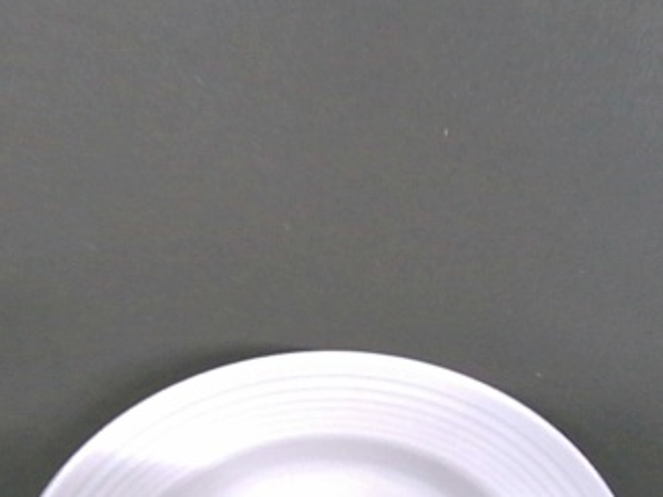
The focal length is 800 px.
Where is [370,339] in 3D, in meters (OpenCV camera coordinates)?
(0.014, 0.032, 0.274)

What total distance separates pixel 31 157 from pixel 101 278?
1.75 inches

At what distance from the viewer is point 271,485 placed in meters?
0.264

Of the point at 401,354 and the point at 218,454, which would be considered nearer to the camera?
the point at 218,454

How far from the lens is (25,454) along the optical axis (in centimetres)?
27.7

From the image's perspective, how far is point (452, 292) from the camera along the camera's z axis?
273 mm

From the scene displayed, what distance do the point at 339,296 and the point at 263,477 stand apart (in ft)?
0.218

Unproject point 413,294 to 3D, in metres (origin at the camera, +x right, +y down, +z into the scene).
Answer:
(0.028, 0.016, 0.272)

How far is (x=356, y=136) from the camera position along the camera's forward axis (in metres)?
0.264

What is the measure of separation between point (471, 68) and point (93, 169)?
126 millimetres

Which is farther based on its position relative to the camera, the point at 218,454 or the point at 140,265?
the point at 140,265

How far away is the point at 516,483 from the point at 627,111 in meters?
0.126

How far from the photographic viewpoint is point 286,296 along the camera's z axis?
27.1 cm

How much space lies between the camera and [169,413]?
24.0cm

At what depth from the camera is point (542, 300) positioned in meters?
0.274

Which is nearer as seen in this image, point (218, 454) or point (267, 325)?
point (218, 454)

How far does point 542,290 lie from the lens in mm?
273

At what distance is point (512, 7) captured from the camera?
0.260 meters

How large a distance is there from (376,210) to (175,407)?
0.092 meters

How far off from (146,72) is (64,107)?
0.094 ft

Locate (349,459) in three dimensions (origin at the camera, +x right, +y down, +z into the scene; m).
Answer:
(0.006, 0.070, 0.260)
